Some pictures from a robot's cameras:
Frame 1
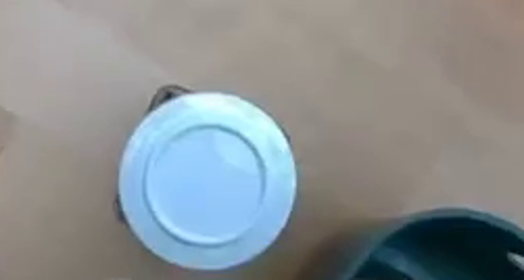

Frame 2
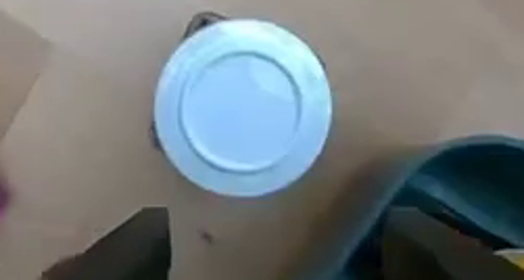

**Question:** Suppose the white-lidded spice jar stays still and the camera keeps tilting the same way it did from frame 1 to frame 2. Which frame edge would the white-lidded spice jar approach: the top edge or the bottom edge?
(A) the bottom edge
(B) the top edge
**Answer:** B

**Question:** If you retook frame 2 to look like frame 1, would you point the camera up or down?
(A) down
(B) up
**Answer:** B

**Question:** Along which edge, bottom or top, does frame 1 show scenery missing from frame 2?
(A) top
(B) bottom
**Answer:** A

